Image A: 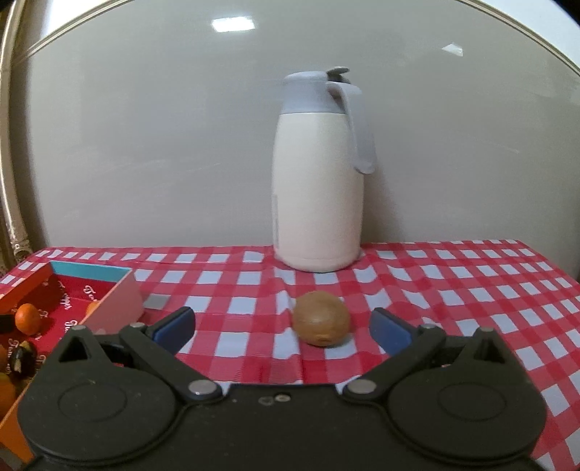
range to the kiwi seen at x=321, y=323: 0.220 m
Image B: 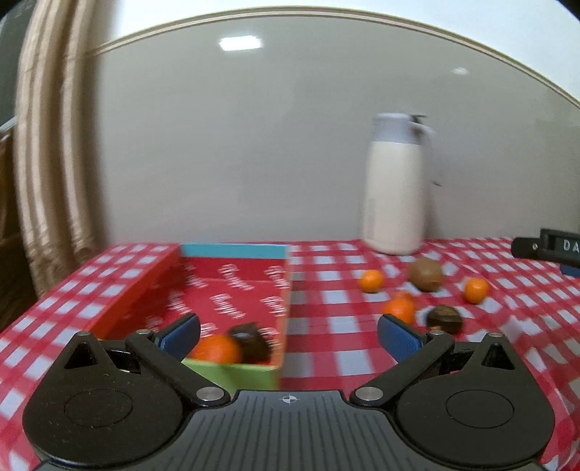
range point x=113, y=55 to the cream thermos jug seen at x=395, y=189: 0.736 m
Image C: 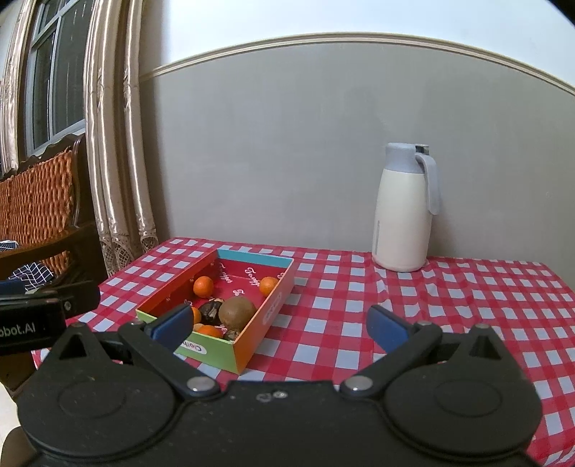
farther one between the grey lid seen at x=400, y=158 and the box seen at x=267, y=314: the grey lid
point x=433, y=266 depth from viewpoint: 0.516 m
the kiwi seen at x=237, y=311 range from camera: 0.357 m
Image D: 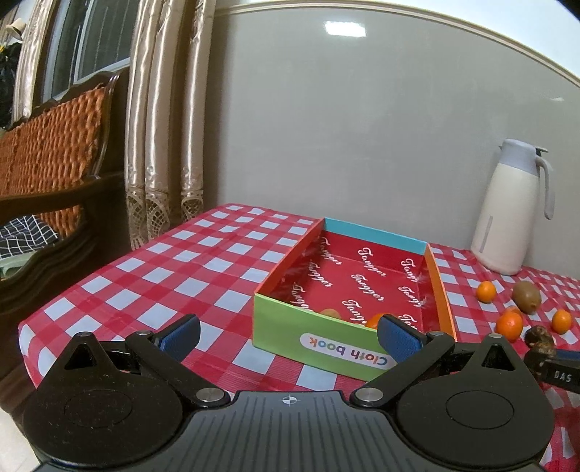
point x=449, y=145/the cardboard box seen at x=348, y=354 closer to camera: the cardboard box seen at x=348, y=354
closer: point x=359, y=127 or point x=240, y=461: point x=240, y=461
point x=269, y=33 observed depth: 0.494 m
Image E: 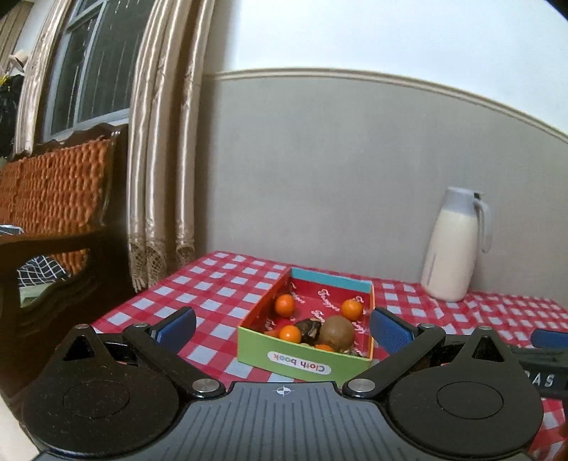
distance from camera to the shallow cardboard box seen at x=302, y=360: 0.282 m
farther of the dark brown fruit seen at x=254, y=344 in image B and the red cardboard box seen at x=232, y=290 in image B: the red cardboard box
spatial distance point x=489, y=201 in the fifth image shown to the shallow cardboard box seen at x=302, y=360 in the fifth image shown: 0.652 m
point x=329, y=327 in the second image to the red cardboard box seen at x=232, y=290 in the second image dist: 0.145 m
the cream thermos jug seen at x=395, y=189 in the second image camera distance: 0.433 m
